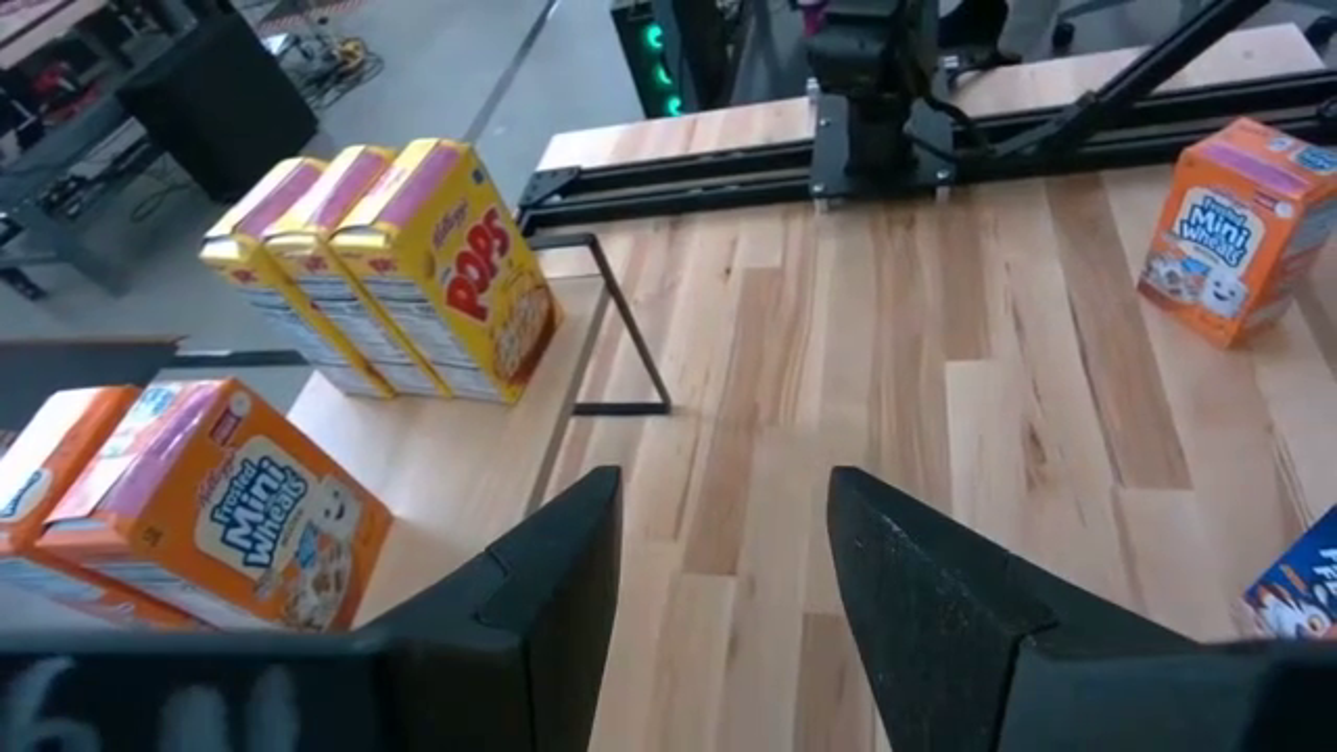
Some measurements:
**To pick up the yellow cereal box @ (x=429, y=243), how wide is it across?**
Approximately 7.9 centimetres.

**Can you estimate how far the yellow cereal box @ (x=429, y=243) is from the orange box @ (x=76, y=418)?**
Approximately 15.5 centimetres.

**How far is the yellow cereal box @ (x=429, y=243) from me, looking through this camera?**
Looks like 31.0 centimetres.

**The orange box @ (x=76, y=418) — depth?**
About 26.7 centimetres from the camera.

